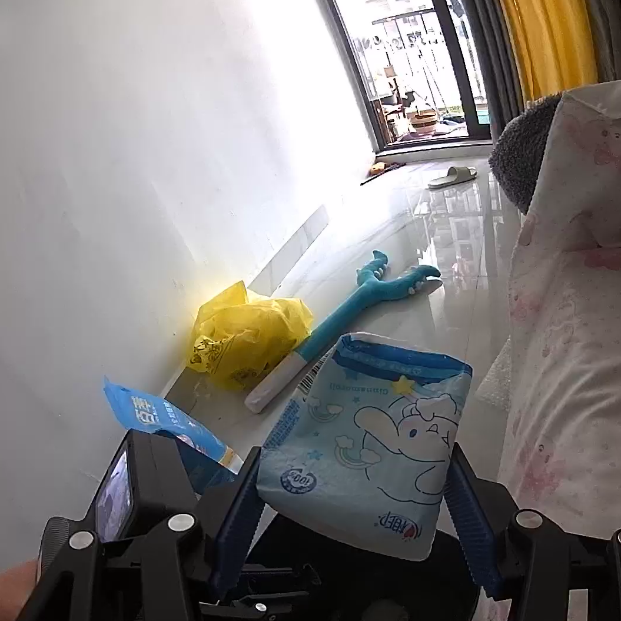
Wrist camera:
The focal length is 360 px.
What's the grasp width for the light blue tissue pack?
Roughly 5.8 cm.
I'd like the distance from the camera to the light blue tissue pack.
Roughly 11.4 cm.
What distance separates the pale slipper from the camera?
Roughly 150.2 cm.
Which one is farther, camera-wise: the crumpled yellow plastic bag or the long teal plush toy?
The long teal plush toy.
